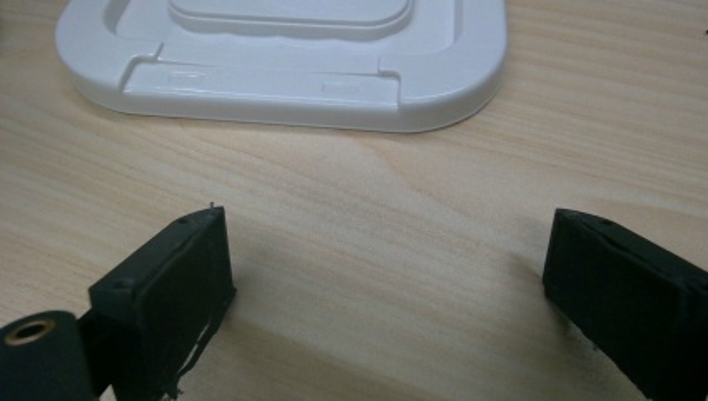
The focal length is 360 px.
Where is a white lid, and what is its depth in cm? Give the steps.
Pixel: (364, 64)
Endpoints: (67, 65), (501, 65)
Size in pixels = 501 - 67 = 434 px
Real size ≈ 14.8 cm
Distance from the camera = focal length · real size / size in pixels = 360 · 14.8 / 434 = 12.3 cm
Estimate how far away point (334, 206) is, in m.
0.112
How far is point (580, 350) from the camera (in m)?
0.092
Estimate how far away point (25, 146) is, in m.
0.123
